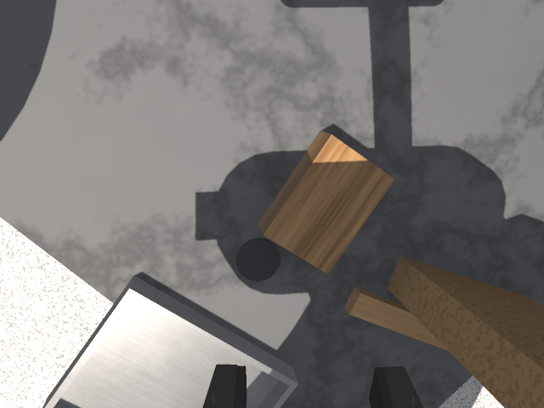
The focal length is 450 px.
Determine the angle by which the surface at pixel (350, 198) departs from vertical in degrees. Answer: 90
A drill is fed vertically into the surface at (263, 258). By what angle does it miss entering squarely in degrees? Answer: 0
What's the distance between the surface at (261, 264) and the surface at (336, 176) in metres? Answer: 0.06
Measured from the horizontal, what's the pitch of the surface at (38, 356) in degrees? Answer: 0
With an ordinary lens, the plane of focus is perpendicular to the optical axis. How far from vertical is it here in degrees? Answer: 73
